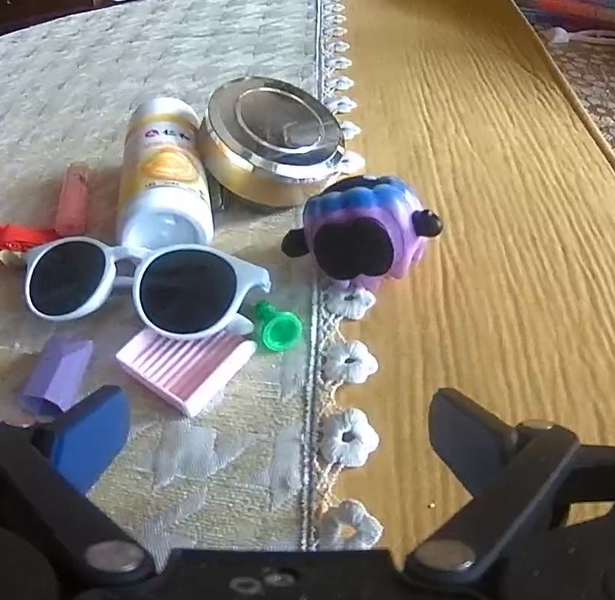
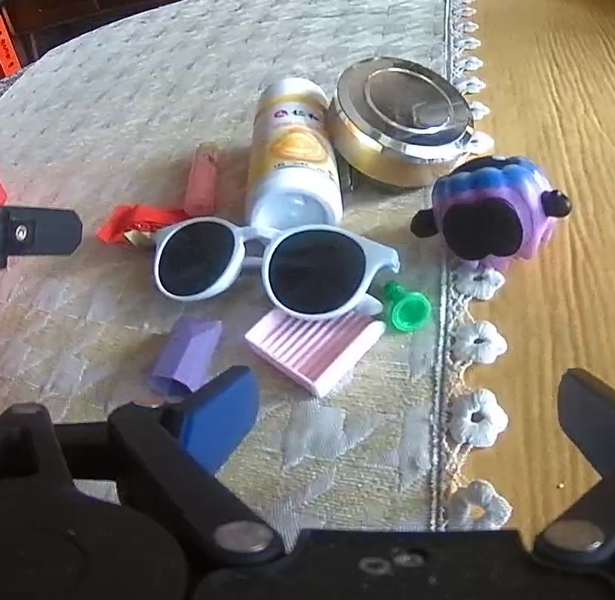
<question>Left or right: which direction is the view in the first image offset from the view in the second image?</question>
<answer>Right</answer>
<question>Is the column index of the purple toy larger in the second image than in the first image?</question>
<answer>Yes</answer>
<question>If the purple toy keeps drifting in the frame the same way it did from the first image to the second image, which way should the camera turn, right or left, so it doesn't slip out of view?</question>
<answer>Right</answer>
